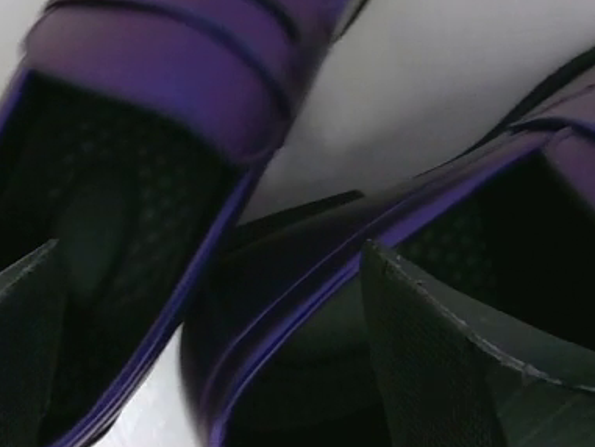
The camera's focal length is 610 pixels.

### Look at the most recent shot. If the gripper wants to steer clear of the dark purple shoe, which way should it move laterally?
right

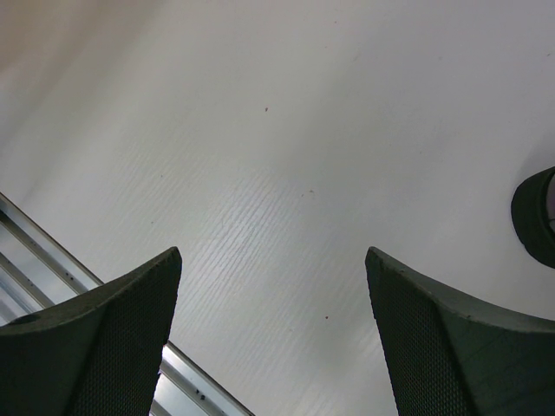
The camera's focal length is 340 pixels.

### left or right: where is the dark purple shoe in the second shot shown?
right

